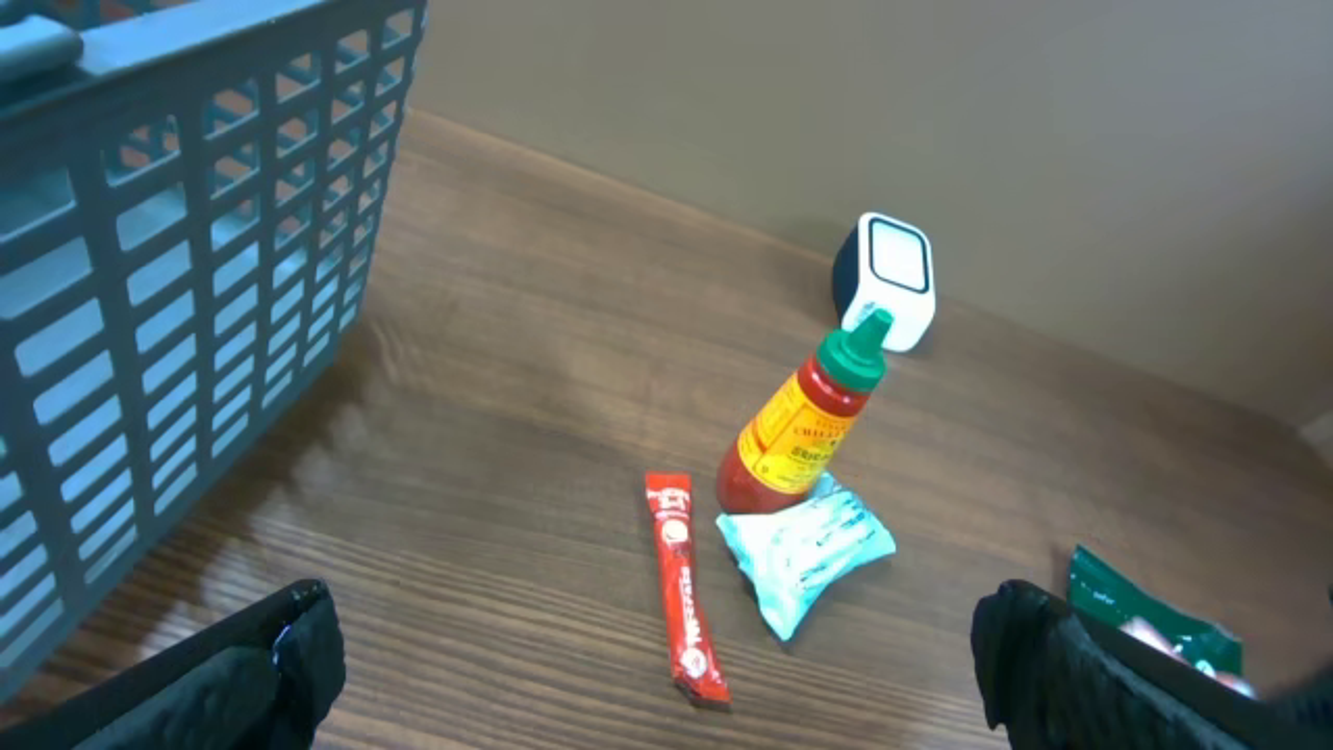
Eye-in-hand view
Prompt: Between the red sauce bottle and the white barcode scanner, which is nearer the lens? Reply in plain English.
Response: Should be the red sauce bottle.

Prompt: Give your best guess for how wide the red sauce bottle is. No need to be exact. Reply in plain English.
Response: About 5 cm.

